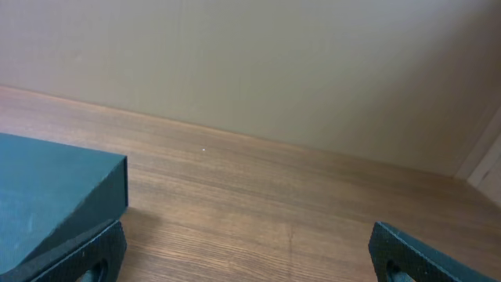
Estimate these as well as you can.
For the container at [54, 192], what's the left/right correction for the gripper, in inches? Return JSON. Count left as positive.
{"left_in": 7.2}
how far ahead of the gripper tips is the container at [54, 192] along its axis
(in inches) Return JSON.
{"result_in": 4.8}
